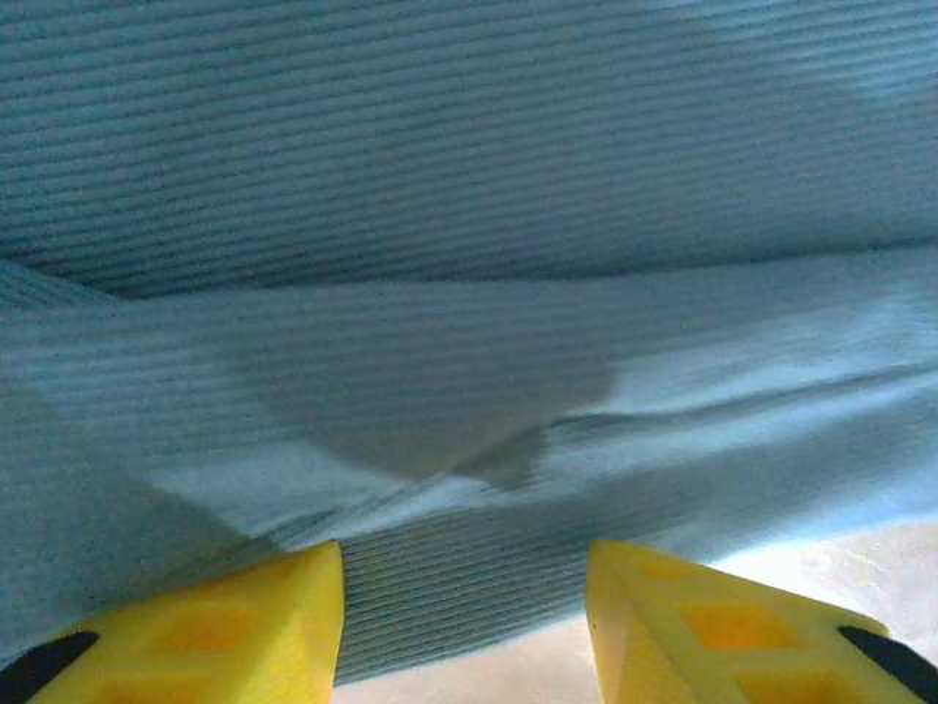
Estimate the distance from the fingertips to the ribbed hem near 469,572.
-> 0.2 centimeters
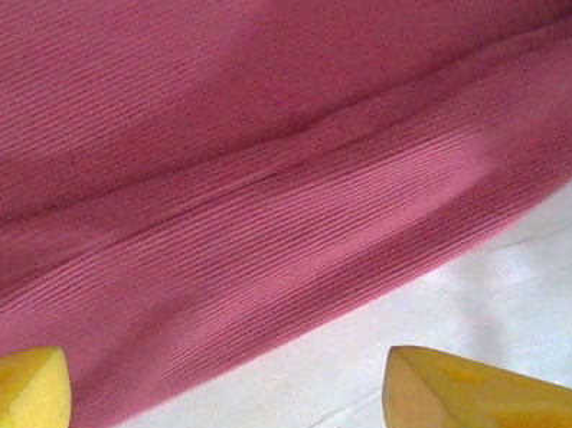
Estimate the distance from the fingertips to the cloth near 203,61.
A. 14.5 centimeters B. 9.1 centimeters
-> B
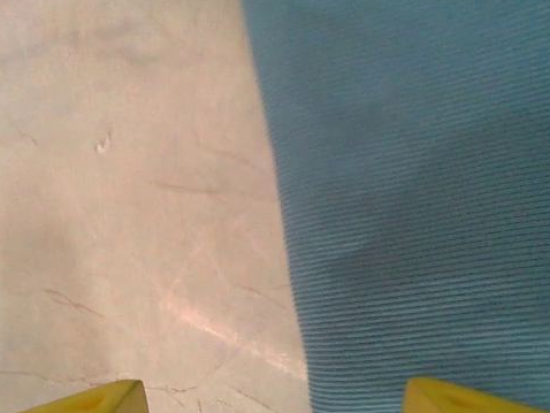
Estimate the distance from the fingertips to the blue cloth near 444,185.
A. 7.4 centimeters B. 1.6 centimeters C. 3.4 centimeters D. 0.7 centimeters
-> A
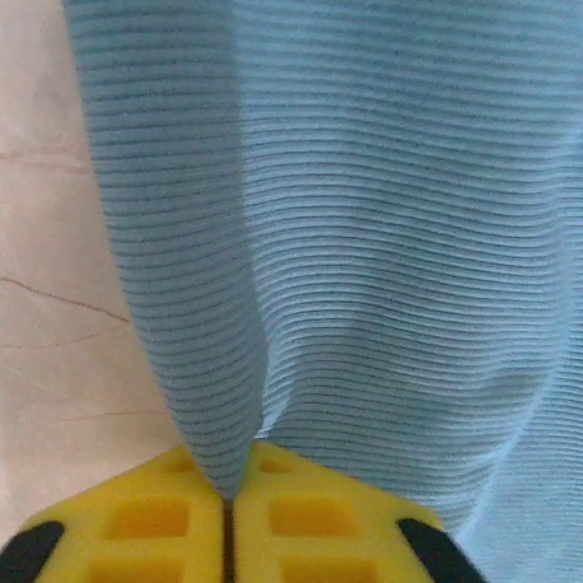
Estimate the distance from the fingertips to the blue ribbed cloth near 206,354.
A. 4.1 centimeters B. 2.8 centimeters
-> B
